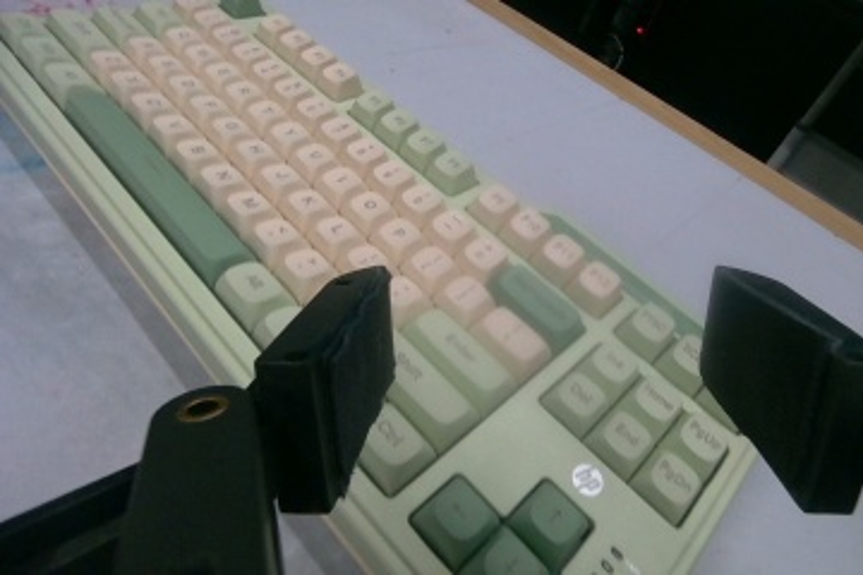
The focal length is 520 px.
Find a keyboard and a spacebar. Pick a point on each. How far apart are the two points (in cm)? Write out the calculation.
Keyboard: pixel (559, 456), depth ≈ 16.4 cm
Spacebar: pixel (202, 238), depth ≈ 17.9 cm
Gap across the image ≈ 14.1 cm
Depth gap = 17.9 − 16.4 = 1.5 cm
Straight-line distance = √(gap across the image² + depth gap²) = √(14.1² + 1.5²) = 14.2 cm
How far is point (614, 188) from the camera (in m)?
0.338
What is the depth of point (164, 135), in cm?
20.9
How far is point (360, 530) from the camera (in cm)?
13.9
